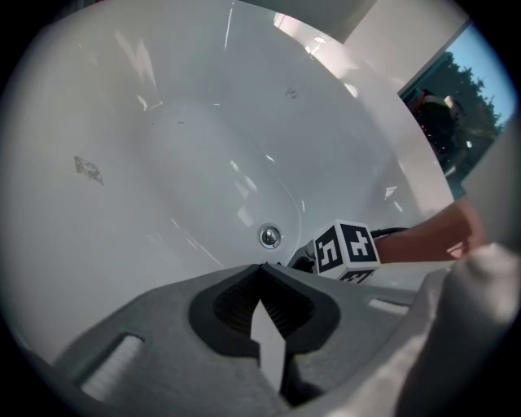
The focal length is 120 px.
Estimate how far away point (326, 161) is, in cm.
32.6
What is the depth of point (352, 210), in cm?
31.2
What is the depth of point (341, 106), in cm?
23.8
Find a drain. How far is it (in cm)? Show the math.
Position in the image: (269, 237)
Endpoints: (259, 237), (281, 237)
Size in the image = 281 - 259 = 22 px
Physical size ≈ 6.9 cm
Distance = focal length × physical size / size in the image = 120 × 6.9 / 22 = 37.6 cm
